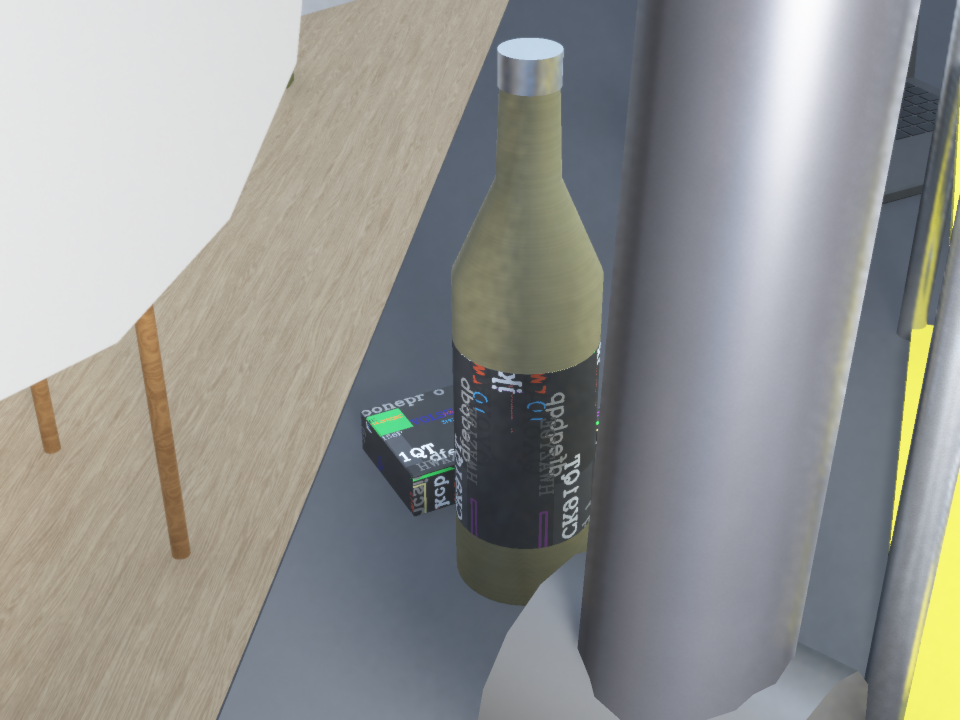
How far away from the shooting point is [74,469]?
7.338 feet

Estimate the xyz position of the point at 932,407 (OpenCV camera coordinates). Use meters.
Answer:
(0.169, 0.018, 0.511)

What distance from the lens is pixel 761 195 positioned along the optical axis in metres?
0.36

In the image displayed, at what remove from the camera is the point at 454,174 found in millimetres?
1232

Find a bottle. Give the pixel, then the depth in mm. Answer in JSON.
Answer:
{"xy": [525, 348], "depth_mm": 661}

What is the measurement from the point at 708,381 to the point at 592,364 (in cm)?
29.2

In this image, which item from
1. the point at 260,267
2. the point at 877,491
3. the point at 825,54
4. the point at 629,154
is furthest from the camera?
the point at 260,267

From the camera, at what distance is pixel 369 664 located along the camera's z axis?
0.71 meters

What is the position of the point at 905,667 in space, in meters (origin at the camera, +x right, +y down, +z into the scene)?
(0.179, 0.130, 0.577)

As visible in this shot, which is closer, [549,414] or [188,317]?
[549,414]

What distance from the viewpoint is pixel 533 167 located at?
63.5 cm

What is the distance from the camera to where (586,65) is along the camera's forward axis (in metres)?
1.47

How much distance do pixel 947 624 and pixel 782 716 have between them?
1.010 ft

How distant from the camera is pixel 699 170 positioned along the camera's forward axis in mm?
368

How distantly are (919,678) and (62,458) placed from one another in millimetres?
1820

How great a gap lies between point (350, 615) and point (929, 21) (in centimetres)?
116.2

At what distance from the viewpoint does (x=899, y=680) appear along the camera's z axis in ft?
1.90

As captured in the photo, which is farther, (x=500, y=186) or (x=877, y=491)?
(x=877, y=491)
